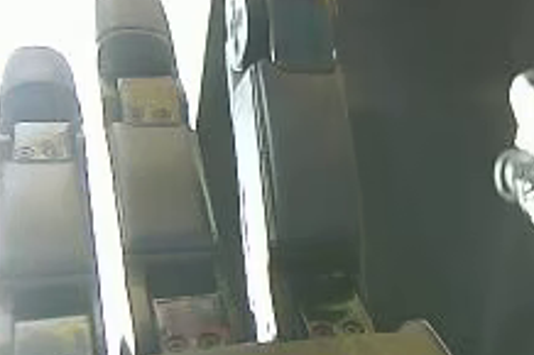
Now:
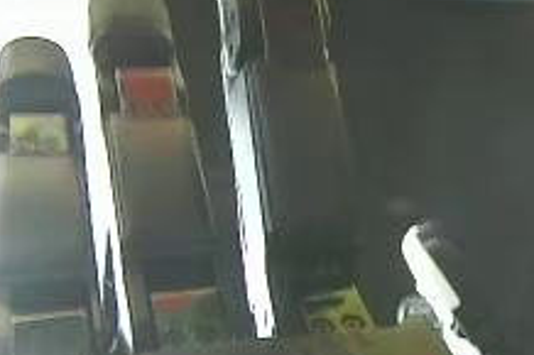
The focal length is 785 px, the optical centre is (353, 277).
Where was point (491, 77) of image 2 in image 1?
out of view
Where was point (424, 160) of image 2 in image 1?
[528, 21]
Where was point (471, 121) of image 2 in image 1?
out of view
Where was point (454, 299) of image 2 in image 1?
out of view
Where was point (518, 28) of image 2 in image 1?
out of view
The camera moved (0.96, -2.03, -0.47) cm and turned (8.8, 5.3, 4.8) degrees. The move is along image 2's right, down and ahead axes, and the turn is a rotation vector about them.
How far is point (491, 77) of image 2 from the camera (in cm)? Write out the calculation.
Same point in image 1: out of view, so can't triangulate
Depth: about 85.2 cm
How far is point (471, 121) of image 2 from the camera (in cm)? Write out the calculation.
Same point in image 1: out of view, so can't triangulate
Depth: about 85.8 cm
